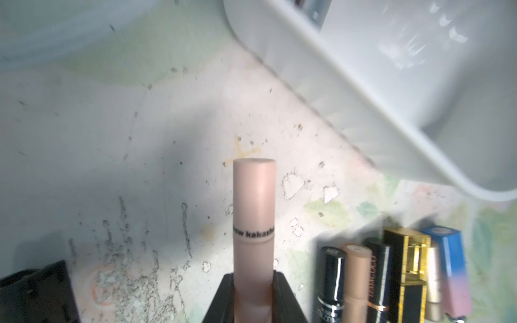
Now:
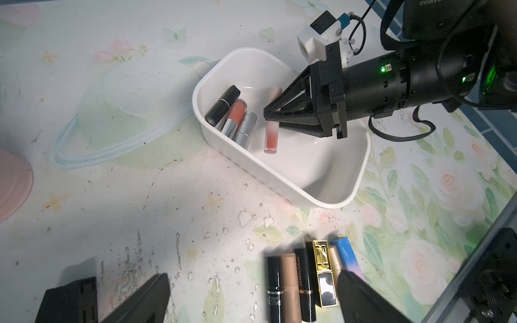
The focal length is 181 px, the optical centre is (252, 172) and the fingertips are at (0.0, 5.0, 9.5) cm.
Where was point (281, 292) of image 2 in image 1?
[341, 308]
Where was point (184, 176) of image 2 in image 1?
[192, 103]
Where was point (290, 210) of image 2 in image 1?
[369, 176]
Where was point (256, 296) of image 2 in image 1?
[300, 297]
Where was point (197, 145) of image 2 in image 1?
[214, 39]
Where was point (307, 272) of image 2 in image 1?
[385, 280]
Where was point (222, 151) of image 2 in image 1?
[263, 55]
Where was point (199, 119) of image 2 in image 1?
out of view
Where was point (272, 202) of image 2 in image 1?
[341, 161]
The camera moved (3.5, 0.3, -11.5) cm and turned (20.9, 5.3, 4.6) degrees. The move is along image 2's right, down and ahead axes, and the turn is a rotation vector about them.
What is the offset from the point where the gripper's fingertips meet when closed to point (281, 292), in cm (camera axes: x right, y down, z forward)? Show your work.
Match in image 1: (341, 308)
Lens distortion: small
Without the rotation = (341, 308) rotated by (-20.9, -5.3, -4.6) degrees = (374, 432)
Disparity in y = 432 - 292 = 140 px
Pixels from centre = 432 - 172 = 260 px
Depth = (focal length * move down - pixels from centre * move ahead) / disparity = (181 * 0.3 - 260 * (-11.5)) / 140 = (54.3 - (-2990)) / 140 = 3044.3 / 140 = 21.7 cm
Right of the camera ~ 3.5 cm
Down from the camera ~ 13.4 cm
Offset = (right, down, depth) - fingertips = (3.5, 13.4, 21.7) - (0.0, 5.0, 9.5) = (3.5, 8.4, 12.2) cm
If I closed now, would that point be between the fingertips? no
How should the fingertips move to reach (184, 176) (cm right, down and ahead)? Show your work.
Match in image 1: (192, 103)
Lens distortion: small
Without the rotation = (192, 103) rotated by (-20.9, -5.3, -4.6) degrees = (174, 176)
Disparity in x = 174 - 184 = -10 px
Pixels from centre = 174 - 252 = -78 px
Depth = (focal length * move right - pixels from centre * move ahead) / disparity = (181 * 3.5 - (-78) * (-11.5)) / (-10) = (633.5 - 897) / (-10) = -263.5 / (-10) = 26.4 cm
Right of the camera = (x - centre x) * depth / focal length = (184 - 252) * 26.4 / 181 = -9.9 cm
Down from the camera = (y - centre y) * depth / focal length = (176 - 172) * 26.4 / 181 = 0.6 cm
Offset = (right, down, depth) - fingertips = (-9.9, 0.6, 26.4) - (0.0, 5.0, 9.5) = (-9.9, -4.4, 16.9) cm
If I closed now, would that point be between the fingertips? no
